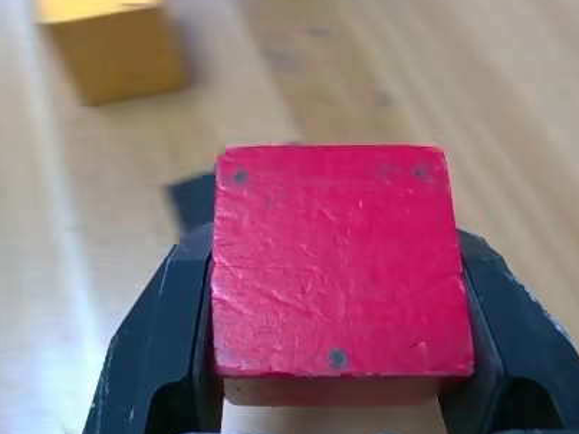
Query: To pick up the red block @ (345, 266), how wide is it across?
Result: Around 4 cm.
